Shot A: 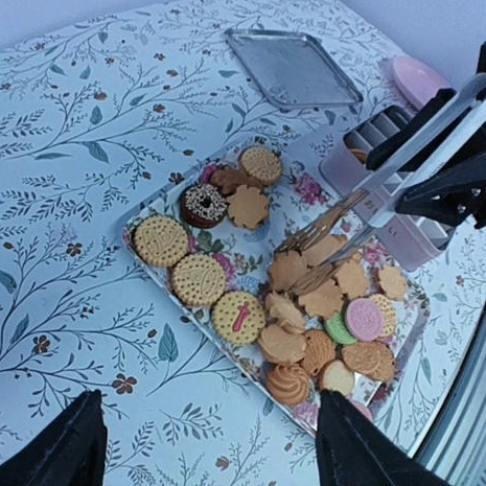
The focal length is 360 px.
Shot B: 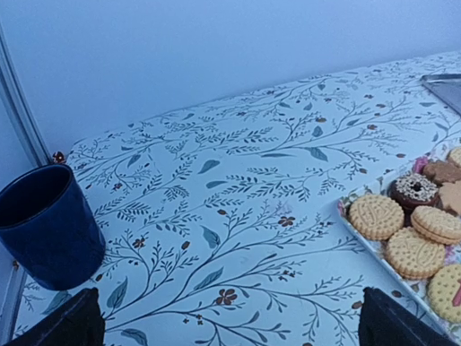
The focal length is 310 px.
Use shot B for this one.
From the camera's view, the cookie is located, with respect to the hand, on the right.
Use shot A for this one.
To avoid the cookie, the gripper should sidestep right.
